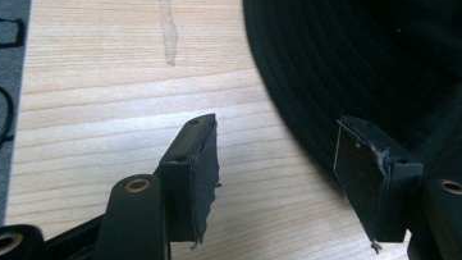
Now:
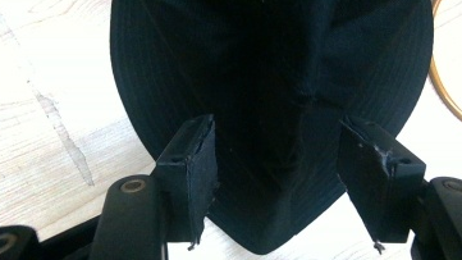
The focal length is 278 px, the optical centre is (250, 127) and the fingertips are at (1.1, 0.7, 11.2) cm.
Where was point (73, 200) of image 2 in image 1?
[141, 72]
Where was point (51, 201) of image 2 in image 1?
[116, 64]
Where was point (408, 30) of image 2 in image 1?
out of view
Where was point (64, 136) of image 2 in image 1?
[166, 10]
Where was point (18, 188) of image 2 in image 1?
[87, 38]
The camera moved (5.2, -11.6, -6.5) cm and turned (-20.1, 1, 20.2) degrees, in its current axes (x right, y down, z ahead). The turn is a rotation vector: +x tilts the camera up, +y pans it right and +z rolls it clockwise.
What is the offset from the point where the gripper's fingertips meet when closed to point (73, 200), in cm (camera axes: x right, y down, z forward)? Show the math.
In image 1: (141, 72)
Lens distortion: small
With the camera's turn undone = (141, 72) rotated by (20.1, -1, -20.2) degrees = (90, 10)
Parallax in y = 10 - 200 = -190 px
Pixels from centre = 10 - 127 = -117 px
Depth = (focal length × move down - pixels from centre × move ahead) / parallax = (278 × (-11.6) - (-117) × (-6.5)) / (-190) = (-3224.8 - 760.5) / (-190) = -3985.3 / (-190) = 21.0 cm
Right of the camera ≈ -13.6 cm
Down from the camera ≈ 5.5 cm
Offset = (right, down, depth) - fingertips = (-13.6, 5.5, 21.0) - (1.1, 0.7, 11.2) = (-14.7, 4.8, 9.8) cm
Between the fingers? no
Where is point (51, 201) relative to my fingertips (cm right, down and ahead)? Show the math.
In image 1: (116, 64)
Lens distortion: small
With the camera's turn undone = (116, 64) rotated by (20.1, -1, -20.2) degrees = (59, 11)
Parallax in y = 11 - 201 = -190 px
Pixels from centre = 11 - 127 = -116 px
Depth = (focal length × move down - pixels from centre × move ahead) / parallax = (278 × (-11.6) - (-116) × (-6.5)) / (-190) = (-3224.8 - 754) / (-190) = -3978.8 / (-190) = 20.9 cm
Right of the camera = (x - centre x) × depth / focal length = (51 - 250) × 20.9 / 278 = -15.0 cm
Down from the camera = (y - centre y) × depth / focal length = (201 - 127) × 20.9 / 278 = 5.6 cm
Offset = (right, down, depth) - fingertips = (-15.0, 5.6, 20.9) - (1.1, 0.7, 11.2) = (-16.1, 4.9, 9.7) cm
Between the fingers? no
